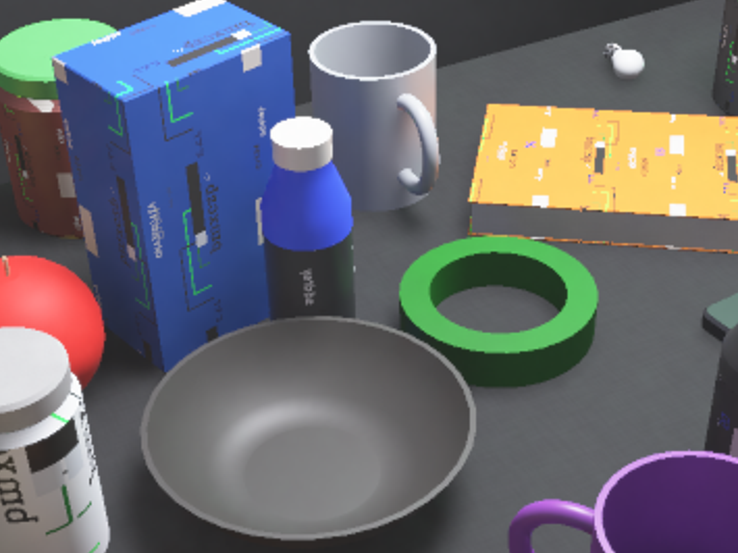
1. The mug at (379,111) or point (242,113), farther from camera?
The mug at (379,111).
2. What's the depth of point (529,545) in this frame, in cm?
Around 59.9 cm.
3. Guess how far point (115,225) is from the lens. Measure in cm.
Around 73.3 cm.
